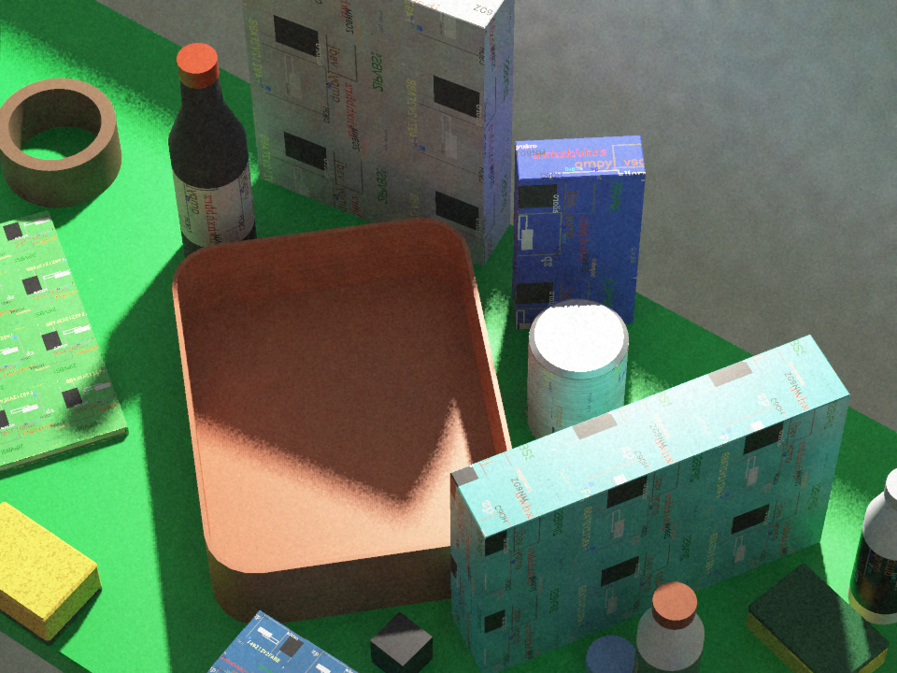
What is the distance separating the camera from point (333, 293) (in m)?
2.108

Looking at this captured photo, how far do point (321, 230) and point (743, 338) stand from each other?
542 mm

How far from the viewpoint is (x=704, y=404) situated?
1811 millimetres

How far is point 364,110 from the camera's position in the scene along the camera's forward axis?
6.692 feet

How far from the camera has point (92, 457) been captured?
2.021 m

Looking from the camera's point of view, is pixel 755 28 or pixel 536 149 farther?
pixel 755 28

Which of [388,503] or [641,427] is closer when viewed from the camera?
[641,427]

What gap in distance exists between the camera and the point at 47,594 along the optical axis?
6.253 feet

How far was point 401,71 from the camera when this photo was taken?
1980 millimetres

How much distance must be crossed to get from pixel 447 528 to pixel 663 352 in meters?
0.236

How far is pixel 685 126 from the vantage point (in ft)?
7.437

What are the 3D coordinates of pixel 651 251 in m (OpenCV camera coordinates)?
(0.187, -0.078, 2.430)

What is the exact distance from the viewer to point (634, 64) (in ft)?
7.375

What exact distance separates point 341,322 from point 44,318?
23.5cm

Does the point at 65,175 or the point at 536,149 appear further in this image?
the point at 65,175

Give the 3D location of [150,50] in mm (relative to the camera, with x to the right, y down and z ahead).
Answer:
(-256, -245, 2265)

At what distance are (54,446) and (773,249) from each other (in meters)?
0.677
